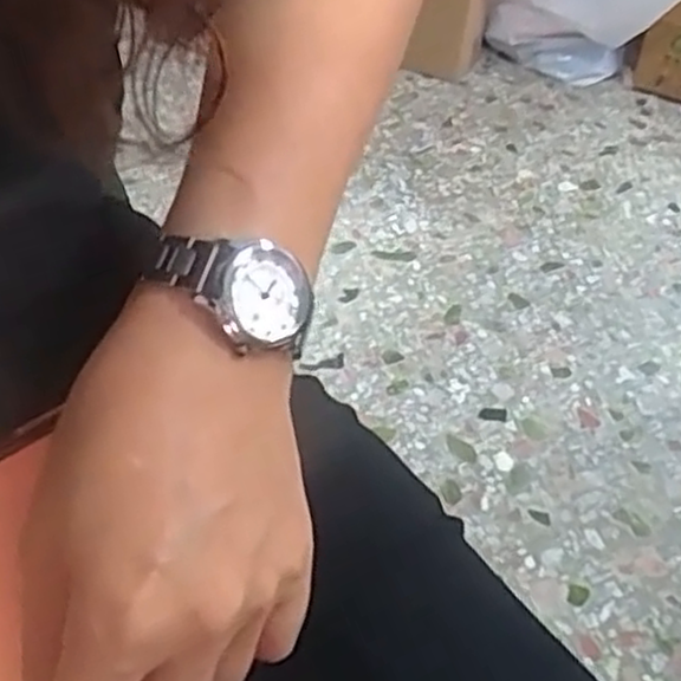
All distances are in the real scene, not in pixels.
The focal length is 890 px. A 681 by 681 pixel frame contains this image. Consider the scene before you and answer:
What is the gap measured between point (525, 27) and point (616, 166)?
0.390 metres

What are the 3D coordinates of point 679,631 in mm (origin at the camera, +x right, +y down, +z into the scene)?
(369, 316, 988)

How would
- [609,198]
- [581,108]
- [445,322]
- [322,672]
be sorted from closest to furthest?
[322,672], [445,322], [609,198], [581,108]

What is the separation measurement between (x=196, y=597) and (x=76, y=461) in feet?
0.158

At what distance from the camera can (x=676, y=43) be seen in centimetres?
177.5

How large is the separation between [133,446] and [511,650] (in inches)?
9.06

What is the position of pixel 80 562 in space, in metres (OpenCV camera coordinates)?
(-0.065, 0.055, 0.230)

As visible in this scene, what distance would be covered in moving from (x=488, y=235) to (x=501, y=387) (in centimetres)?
34.7

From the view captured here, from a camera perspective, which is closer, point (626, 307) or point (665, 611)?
point (665, 611)

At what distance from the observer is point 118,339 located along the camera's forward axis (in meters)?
0.252

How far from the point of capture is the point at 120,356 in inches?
9.76

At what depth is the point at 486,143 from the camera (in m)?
1.651

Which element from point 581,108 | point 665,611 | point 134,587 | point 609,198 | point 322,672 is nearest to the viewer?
point 134,587

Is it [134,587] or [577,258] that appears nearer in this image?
[134,587]

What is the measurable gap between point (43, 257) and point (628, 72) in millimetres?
1780

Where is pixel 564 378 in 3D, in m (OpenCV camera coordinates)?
(0.308, 0.052, 1.219)

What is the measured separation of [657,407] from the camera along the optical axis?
1198mm

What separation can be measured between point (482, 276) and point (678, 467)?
0.415 metres

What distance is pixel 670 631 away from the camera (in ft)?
3.238

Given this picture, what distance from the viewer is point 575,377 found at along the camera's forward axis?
1227mm

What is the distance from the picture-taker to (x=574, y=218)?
1485mm

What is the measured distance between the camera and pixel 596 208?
1.509m

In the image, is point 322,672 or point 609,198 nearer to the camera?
point 322,672
